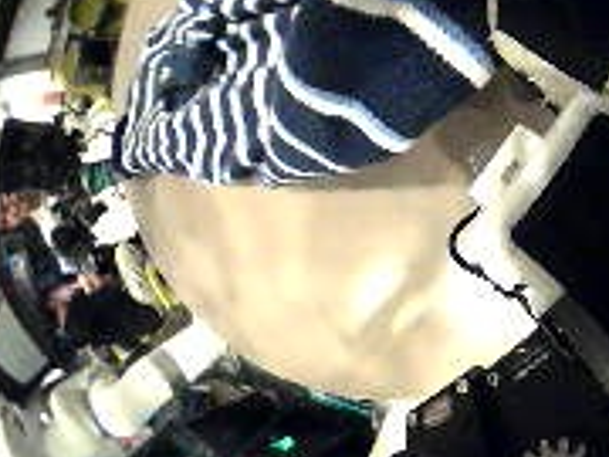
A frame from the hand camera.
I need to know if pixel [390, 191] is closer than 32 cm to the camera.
Yes
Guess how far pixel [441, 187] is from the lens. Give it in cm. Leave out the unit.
16.6
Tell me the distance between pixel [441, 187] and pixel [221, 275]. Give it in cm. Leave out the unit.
31.4
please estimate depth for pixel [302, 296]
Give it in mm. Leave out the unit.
284
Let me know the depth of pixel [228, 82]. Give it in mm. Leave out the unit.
220
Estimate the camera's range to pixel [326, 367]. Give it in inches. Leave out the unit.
11.9
